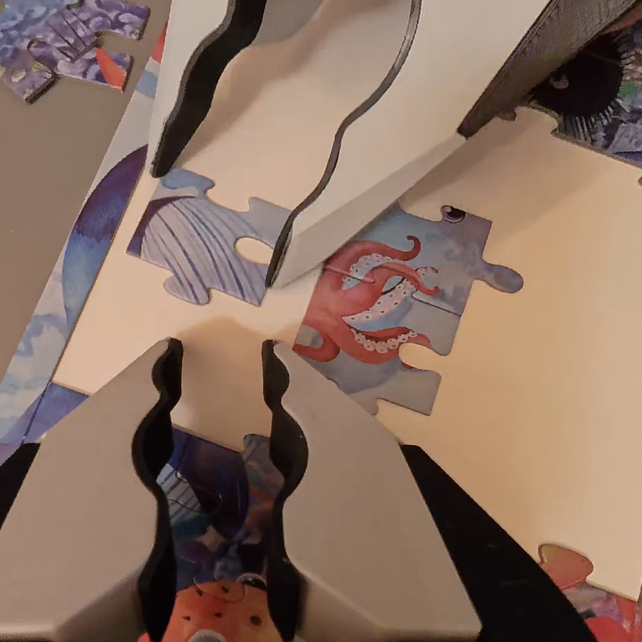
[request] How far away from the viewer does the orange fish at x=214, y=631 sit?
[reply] Roughly 12.5 centimeters
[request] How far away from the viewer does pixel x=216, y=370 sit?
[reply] Roughly 14.9 centimeters
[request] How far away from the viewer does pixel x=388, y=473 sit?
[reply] Roughly 8.9 centimeters
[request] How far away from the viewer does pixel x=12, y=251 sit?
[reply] Roughly 14.8 centimeters
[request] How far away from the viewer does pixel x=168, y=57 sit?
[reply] Roughly 13.9 centimeters
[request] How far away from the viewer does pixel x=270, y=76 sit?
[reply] Roughly 18.6 centimeters
